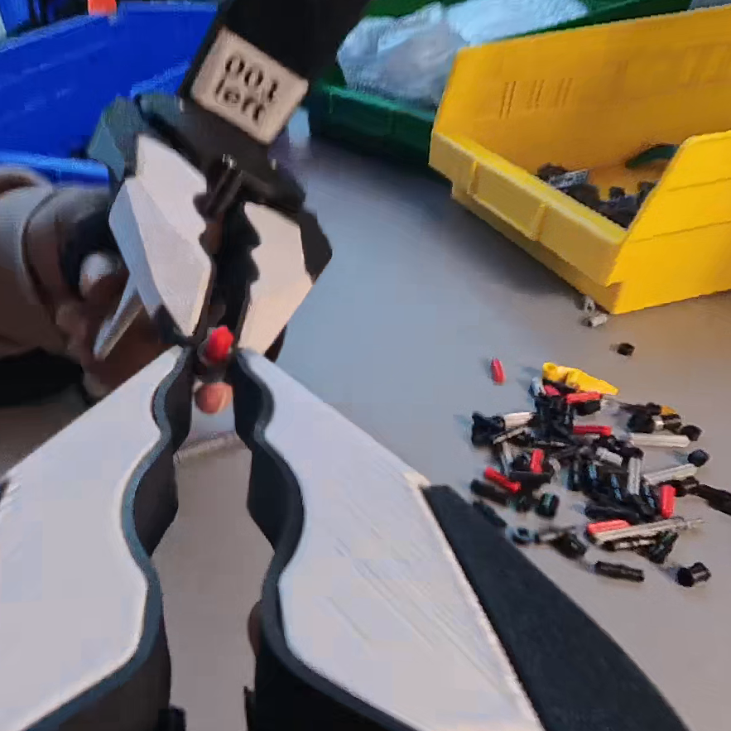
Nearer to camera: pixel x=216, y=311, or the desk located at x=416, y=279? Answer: Pixel x=216, y=311.
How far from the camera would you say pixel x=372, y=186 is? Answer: Roughly 0.581 metres.
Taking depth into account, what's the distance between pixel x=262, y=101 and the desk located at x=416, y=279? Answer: It comes to 0.202 metres.
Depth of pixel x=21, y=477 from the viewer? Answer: About 0.087 metres.
